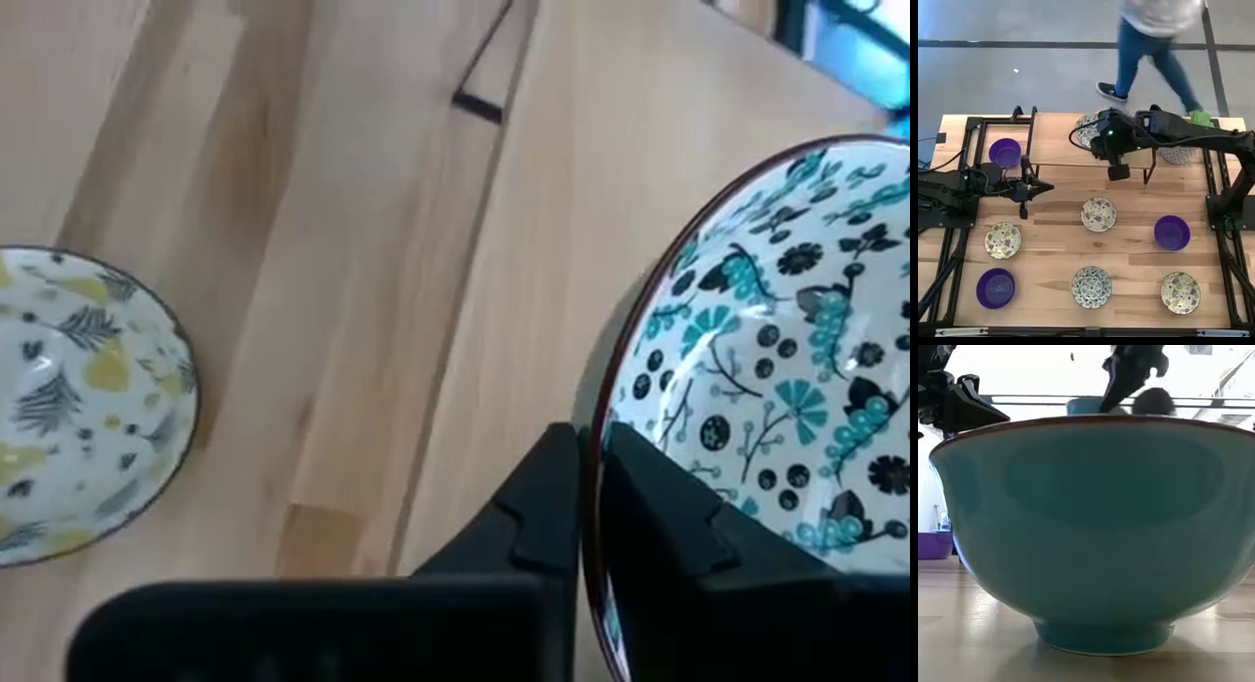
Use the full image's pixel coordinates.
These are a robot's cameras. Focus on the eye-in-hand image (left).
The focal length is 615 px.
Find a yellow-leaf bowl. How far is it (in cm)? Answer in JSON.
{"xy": [40, 406], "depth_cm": 26.7}
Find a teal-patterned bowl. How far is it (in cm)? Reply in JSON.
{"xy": [865, 342], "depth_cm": 16.1}
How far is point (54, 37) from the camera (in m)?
0.296
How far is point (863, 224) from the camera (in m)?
0.145
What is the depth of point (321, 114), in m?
0.348
